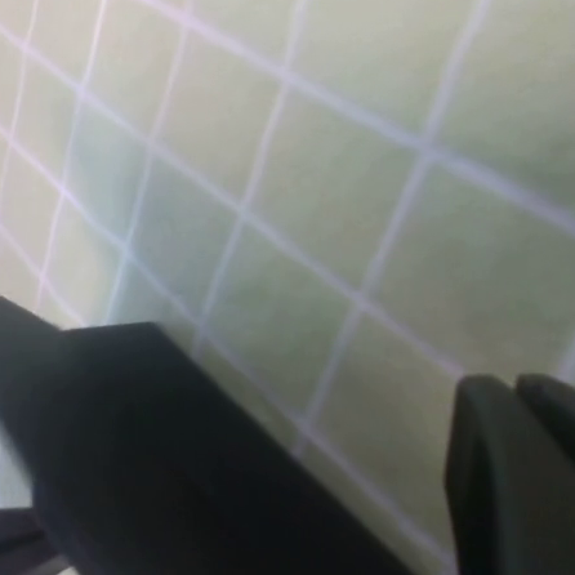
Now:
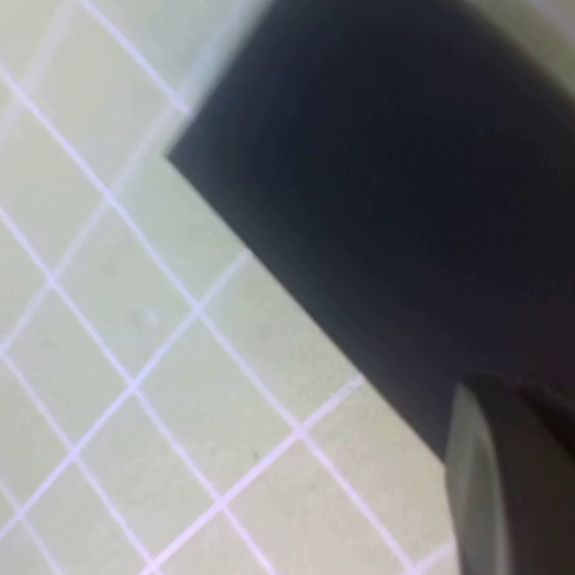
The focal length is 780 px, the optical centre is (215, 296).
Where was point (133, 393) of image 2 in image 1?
out of view
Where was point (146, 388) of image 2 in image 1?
out of view
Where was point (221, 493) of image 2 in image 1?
out of view
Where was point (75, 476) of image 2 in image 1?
out of view
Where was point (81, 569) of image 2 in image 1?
out of view
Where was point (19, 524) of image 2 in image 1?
out of view
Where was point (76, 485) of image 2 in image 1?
out of view
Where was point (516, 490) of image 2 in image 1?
on the gripper
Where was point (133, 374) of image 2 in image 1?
out of view
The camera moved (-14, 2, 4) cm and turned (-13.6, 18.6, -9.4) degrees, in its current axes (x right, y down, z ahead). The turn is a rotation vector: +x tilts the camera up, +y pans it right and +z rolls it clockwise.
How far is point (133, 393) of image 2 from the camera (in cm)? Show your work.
Same point in image 1: out of view, so can't triangulate
Estimated depth ≈ 27.8 cm
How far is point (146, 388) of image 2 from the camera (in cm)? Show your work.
Same point in image 1: out of view, so can't triangulate
Estimated depth ≈ 27.5 cm
